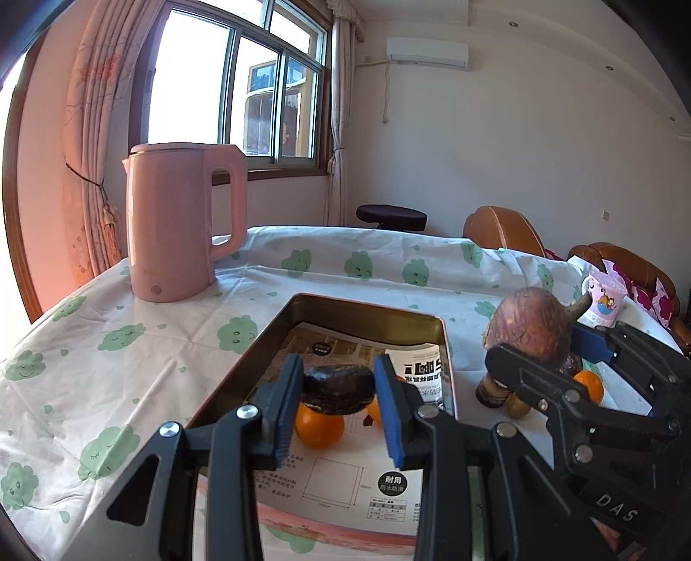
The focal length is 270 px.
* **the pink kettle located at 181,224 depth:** 30 cm
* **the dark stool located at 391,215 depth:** 197 cm
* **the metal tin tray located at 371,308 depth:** 25 cm
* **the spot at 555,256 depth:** 142 cm
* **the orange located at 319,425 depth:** 15 cm
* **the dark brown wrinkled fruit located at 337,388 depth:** 11 cm
